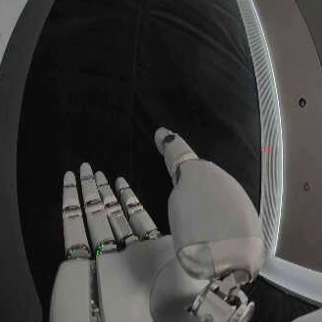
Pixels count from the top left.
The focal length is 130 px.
Can you tell if pixel (133, 18) is closer to the camera than pixel (247, 79)? Reply YES or NO. -> YES
From pixel (133, 18), how far is pixel (189, 31)? -> 38.5 centimeters
How far does the camera sit from pixel (216, 54)? -> 80.8 centimeters
From this vantage point, how far off is pixel (189, 31)? -> 73.1 centimeters
For this image, determine the depth of pixel (241, 73). -> 90.4 centimeters
ok so pixel (241, 39) and pixel (187, 59), which one is further away from the camera in this shot -> Pixel (241, 39)
